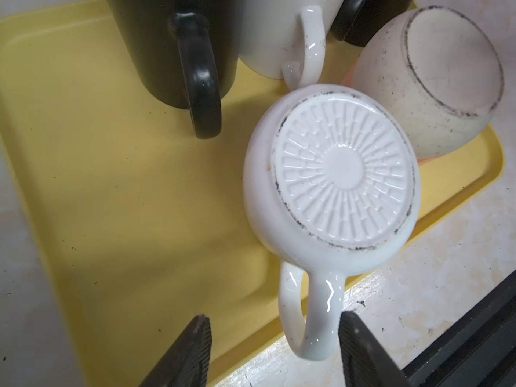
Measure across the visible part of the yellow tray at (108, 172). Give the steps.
Real size ≈ 27.1 cm
Edge pixels: (100, 0), (234, 368)
Size in pixels = √((234 - 100)² + (368 - 0)²) = 392 px
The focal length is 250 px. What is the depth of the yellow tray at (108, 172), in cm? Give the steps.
Depth = focal length × real size / size in pixels = 250 × 27.1 / 392 = 17.3 cm
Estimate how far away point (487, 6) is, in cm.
31.5
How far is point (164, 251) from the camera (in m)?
0.17
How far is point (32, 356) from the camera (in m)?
0.15
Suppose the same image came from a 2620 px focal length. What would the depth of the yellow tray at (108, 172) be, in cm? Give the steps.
Depth = focal length × real size / size in pixels = 2620 × 27.1 / 392 = 181.1 cm
